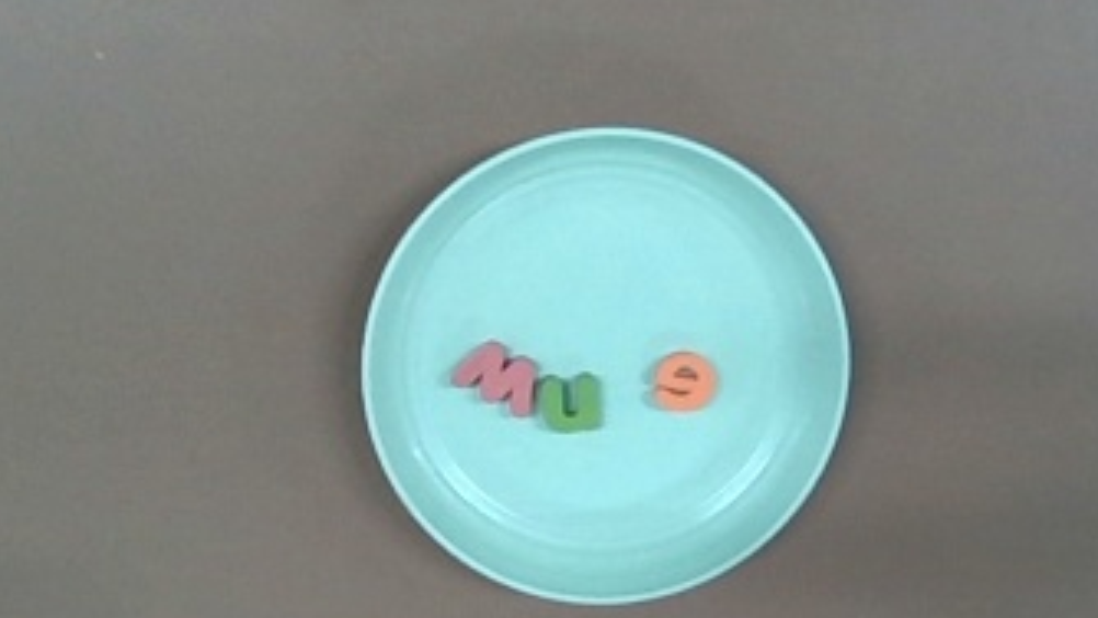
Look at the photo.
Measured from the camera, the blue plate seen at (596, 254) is 52.2 cm away.
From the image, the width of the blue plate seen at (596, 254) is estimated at 19.8 cm.
